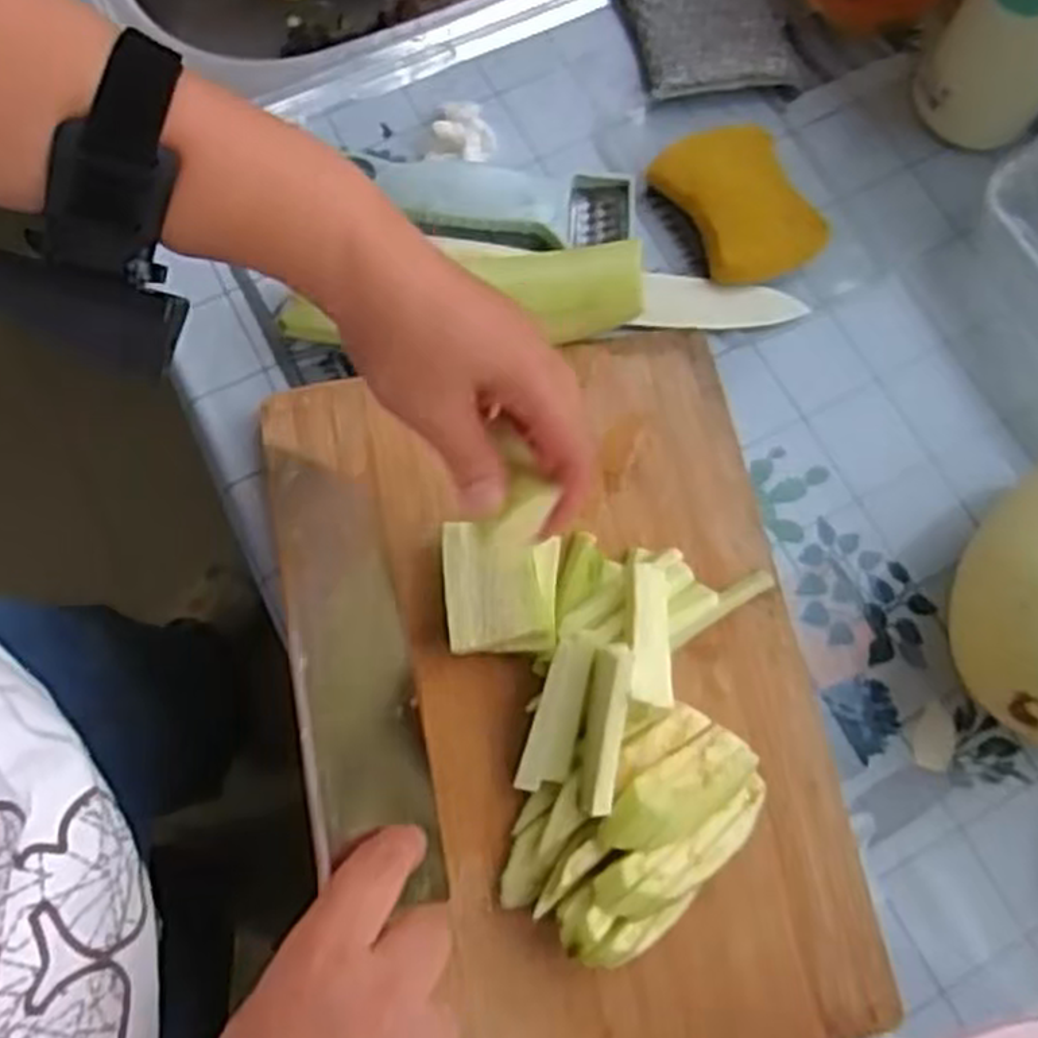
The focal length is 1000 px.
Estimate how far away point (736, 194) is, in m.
0.54
